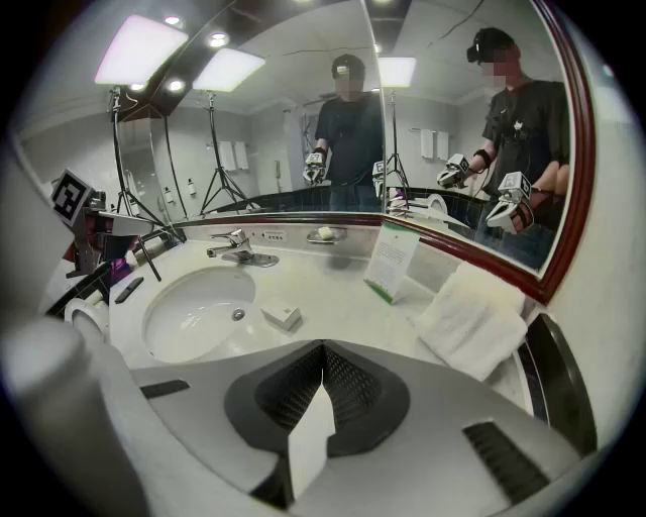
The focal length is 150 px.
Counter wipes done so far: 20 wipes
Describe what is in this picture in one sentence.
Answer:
A gripper holds a thin white item in front of a bathroom counter with a sink, tap, towel and standing card, while a large mirror reflects a person in dark clothes and bright lights on stands.
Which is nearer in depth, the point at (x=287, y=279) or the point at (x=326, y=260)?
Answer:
the point at (x=287, y=279)
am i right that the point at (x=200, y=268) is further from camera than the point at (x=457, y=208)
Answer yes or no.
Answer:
no
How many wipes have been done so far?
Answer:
20 wipes.
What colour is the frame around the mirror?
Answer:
Reddish brown.
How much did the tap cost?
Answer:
The photo can't show that.
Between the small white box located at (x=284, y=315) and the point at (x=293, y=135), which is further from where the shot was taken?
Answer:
the point at (x=293, y=135)
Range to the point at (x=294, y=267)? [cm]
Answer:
44.4 centimetres
